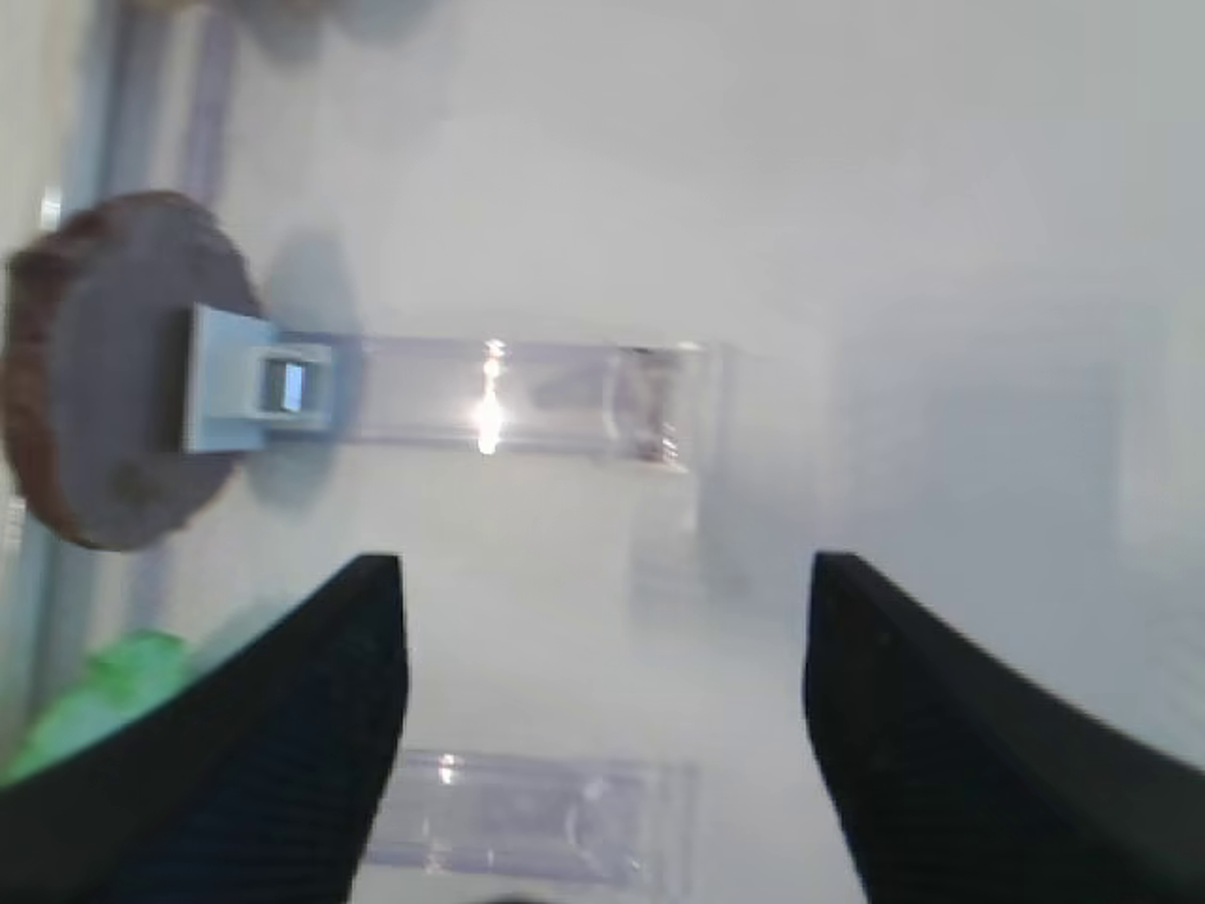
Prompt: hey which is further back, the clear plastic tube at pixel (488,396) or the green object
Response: Of the clear plastic tube at pixel (488,396) and the green object, the one sitting further away is the clear plastic tube.

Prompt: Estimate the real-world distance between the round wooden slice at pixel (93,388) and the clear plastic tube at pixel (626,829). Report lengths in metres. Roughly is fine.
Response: Taking depth into account, the round wooden slice at pixel (93,388) and the clear plastic tube at pixel (626,829) are 0.18 m apart.

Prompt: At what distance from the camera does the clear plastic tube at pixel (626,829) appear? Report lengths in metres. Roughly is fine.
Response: From the lens, the clear plastic tube at pixel (626,829) is about 0.27 m away.

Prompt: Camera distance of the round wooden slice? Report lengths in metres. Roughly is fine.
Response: The round wooden slice lies at roughly 0.20 m from the camera.

